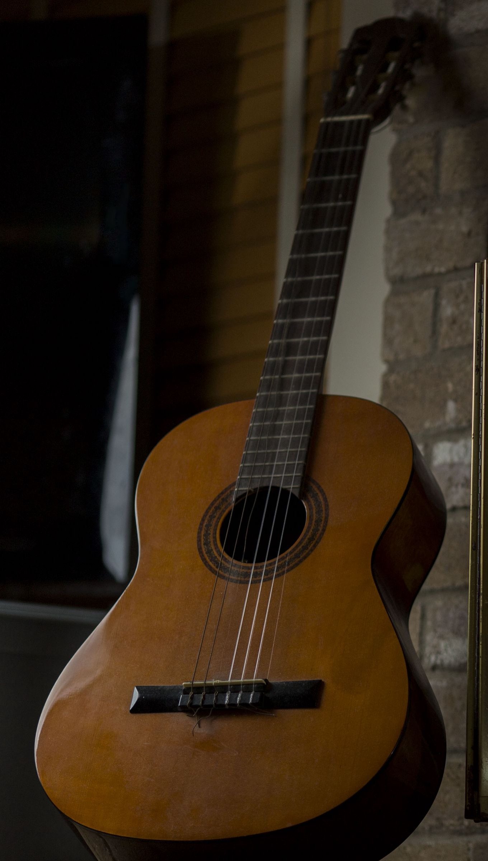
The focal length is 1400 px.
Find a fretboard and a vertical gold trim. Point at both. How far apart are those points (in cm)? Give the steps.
Fretboard: at (305, 313), depth ≈ 165.7 cm
Vertical gold trim: at (473, 560), depth ≈ 140.2 cm
Difference across the image ≈ 31.0 cm
Depth difference = 165.7 - 140.2 = 25.5 cm
Straight-line distance = √(difference across the image² + depth difference²) = √(31.0² + 25.5²) = 40.1 cm
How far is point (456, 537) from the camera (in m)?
1.769
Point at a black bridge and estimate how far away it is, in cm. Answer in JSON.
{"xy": [227, 696], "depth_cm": 131.1}
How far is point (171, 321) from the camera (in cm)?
225.8
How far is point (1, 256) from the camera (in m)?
1.964
